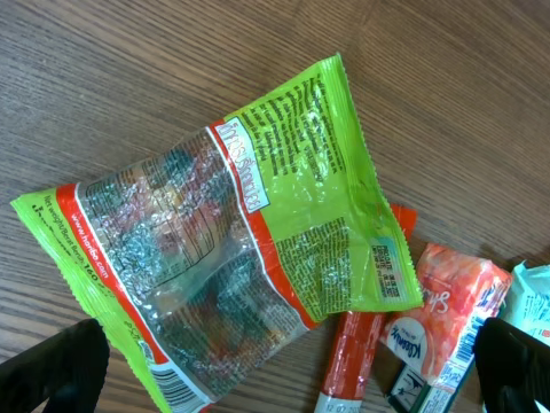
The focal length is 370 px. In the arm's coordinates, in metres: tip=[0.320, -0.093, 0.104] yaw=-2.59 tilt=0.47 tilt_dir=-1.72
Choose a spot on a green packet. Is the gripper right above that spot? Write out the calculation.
Green packet: pixel (235, 240)
Where the gripper would land: (231, 256)
Error right in the image ≈ 0.002 m
Error up in the image ≈ 0.008 m
Image right, in the arm's axes = (cos(yaw), sin(yaw)) = (cos(-2.59), sin(-2.59)) = (-0.852, -0.524)
Image up, in the arm's axes = (-sin(yaw), cos(yaw)) = (0.524, -0.852)
Move = error right × image right + error up × image up = 0.002 × (-0.852, -0.524) + 0.008 × (0.524, -0.852) = (0.002, -0.008) m
New position = tip + move = (0.320, -0.093) + (0.002, -0.008) = (0.322, -0.101) m
Length of the move = √(0.002² + (-0.008)²) = 0.008 m
Lined up (within 0.02 m)? 0.008 < 0.02, so yes
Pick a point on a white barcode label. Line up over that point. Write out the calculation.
White barcode label: pixel (183, 391)
Where the gripper would land: (231, 256)
Error right in the image ≈ -0.024 m
Error up in the image ≈ -0.068 m
Image right, in the arm's axes = (cos(yaw), sin(yaw)) = (cos(-2.59), sin(-2.59)) = (-0.852, -0.524)
Image up, in the arm's axes = (-sin(yaw), cos(yaw)) = (0.524, -0.852)
Move = error right × image right + error up × image up = -0.024 × (-0.852, -0.524) + (-0.068) × (0.524, -0.852) = (-0.015, 0.071) m
New position = tip + move = (0.320, -0.093) + (-0.015, 0.071) = (0.305, -0.022) m
Length of the move = √((-0.015)² + 0.071²) = 0.073 m
Lined up before moving (within 0.02 m)? 0.073 ≥ 0.02, so no
